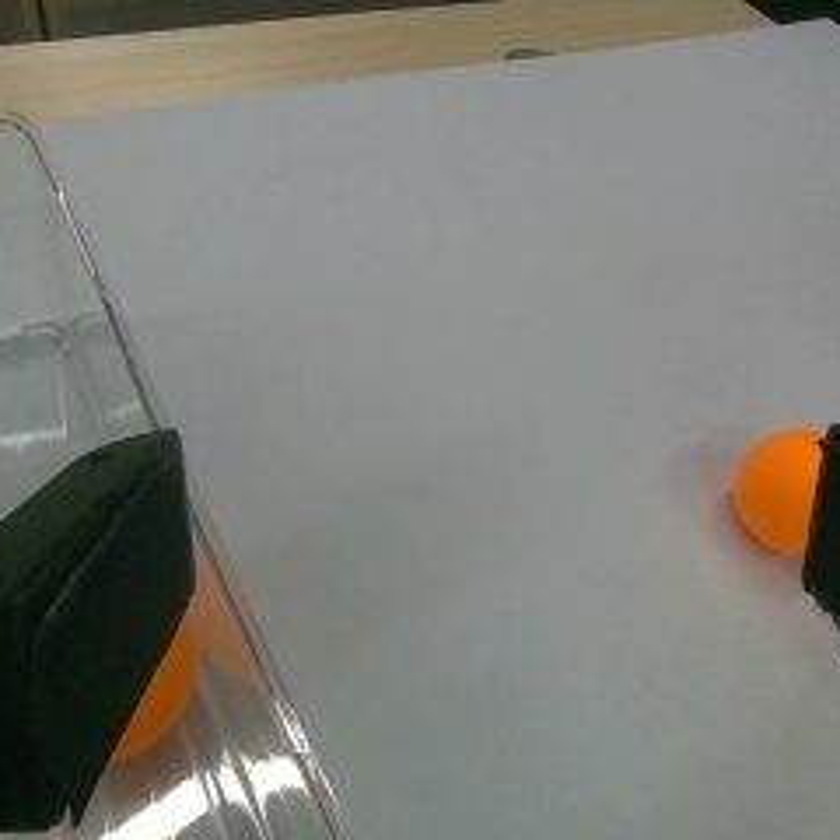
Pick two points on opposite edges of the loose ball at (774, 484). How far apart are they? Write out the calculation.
Physical size ~ 3.6 cm
Edge pixels: (764, 546), (784, 432)
Apparent size = sqrt((784 - 764)**2 + (546 - 432)**2) = 116 px
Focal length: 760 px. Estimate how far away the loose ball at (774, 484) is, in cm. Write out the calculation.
Depth = focal length * physical size / apparent size = 760 * 3.6 / 116 = 23.6 cm
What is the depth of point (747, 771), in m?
0.20
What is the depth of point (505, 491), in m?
0.24
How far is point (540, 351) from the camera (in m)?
0.28
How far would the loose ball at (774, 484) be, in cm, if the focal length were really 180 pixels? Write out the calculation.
Depth = focal length * physical size / apparent size = 180 * 3.6 / 116 = 5.6 cm
